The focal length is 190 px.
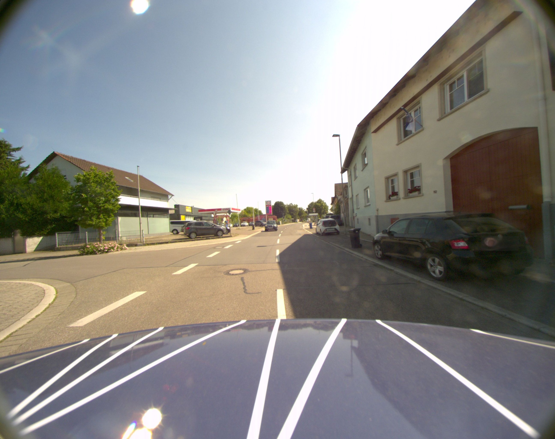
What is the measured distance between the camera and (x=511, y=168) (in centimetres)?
562

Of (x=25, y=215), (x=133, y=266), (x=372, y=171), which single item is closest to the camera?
(x=133, y=266)

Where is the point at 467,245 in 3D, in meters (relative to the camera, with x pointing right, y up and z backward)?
(3.75, -0.48, -3.86)

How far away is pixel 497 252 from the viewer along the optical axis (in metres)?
3.56

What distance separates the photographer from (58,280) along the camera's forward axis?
6567 millimetres

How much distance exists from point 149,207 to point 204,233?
9.08 metres

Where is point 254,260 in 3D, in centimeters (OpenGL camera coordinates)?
(-104, -168, -834)

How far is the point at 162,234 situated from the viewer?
2535 cm

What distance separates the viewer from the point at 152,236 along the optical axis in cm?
2361

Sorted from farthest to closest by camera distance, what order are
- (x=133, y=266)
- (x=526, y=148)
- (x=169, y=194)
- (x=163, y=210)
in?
(x=169, y=194), (x=163, y=210), (x=133, y=266), (x=526, y=148)

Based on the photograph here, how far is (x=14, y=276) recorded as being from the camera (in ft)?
24.6

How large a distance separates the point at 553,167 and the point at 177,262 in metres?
12.1

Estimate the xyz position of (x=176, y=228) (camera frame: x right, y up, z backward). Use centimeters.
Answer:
(-1443, -97, -2766)

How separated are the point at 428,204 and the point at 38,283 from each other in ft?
47.5

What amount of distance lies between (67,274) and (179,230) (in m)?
21.3

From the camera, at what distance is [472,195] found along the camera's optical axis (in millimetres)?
6730

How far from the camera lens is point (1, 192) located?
15.6 metres

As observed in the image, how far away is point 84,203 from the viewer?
12.7 metres

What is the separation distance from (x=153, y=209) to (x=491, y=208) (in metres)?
28.4

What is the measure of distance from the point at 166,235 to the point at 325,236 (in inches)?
825

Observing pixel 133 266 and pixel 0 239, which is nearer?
pixel 133 266

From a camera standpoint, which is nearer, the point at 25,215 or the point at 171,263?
the point at 171,263

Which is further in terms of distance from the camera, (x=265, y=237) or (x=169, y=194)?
(x=169, y=194)
